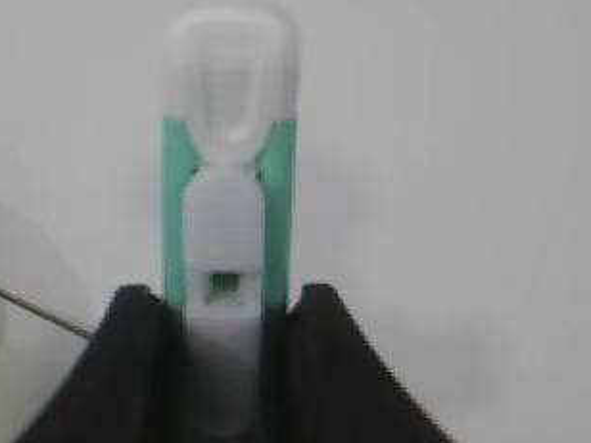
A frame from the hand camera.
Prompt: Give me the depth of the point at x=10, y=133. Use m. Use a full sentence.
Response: In this image, the depth of the point at x=10, y=133 is roughly 0.428 metres.

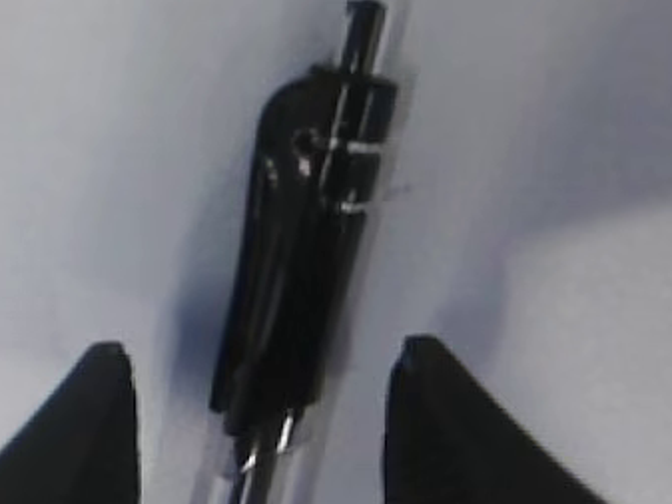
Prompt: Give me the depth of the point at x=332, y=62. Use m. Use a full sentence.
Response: In this image, the depth of the point at x=332, y=62 is roughly 0.122 metres.

